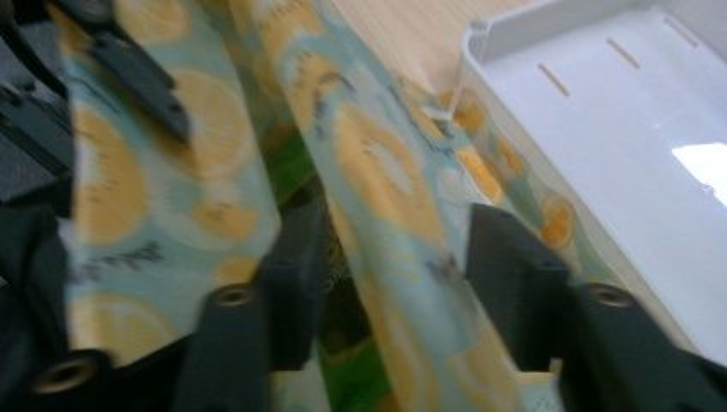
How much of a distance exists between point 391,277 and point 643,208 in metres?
0.212

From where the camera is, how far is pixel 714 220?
220 millimetres

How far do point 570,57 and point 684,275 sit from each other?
0.167m

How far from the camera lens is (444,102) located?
267 millimetres

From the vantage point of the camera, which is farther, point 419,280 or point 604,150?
point 604,150

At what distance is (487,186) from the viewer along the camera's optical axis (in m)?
0.236

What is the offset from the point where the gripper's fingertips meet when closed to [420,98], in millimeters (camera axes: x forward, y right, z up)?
(156, 33, 83)

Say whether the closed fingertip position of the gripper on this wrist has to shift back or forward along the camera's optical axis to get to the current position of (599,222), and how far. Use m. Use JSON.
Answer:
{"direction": "forward", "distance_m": 0.077}

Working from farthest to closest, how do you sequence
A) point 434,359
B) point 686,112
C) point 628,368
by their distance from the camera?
point 686,112 > point 434,359 > point 628,368

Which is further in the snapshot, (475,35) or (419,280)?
(475,35)

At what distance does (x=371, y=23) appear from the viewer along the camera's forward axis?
0.304 m

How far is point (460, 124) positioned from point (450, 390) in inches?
8.18

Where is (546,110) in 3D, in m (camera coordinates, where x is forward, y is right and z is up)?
(0.258, 0.128, 0.066)

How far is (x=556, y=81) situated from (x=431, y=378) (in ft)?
0.840

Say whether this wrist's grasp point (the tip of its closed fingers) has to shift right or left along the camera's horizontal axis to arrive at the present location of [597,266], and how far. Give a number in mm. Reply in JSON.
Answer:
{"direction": "right", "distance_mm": 118}

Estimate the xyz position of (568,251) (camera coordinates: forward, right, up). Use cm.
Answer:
(21.1, 11.7, -2.6)

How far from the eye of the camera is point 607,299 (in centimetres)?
6.7

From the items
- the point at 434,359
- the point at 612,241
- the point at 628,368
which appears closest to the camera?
the point at 628,368

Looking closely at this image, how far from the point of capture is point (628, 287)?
18.6 cm

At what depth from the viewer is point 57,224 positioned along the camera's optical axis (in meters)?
0.326

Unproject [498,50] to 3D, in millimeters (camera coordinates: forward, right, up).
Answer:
(279, 101, 116)

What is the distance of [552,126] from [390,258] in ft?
0.697

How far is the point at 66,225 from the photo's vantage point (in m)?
0.333

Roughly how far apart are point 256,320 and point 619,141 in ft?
0.888

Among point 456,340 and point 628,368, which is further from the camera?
point 456,340

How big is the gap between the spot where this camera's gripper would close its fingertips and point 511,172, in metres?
0.153

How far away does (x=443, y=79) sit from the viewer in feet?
0.904
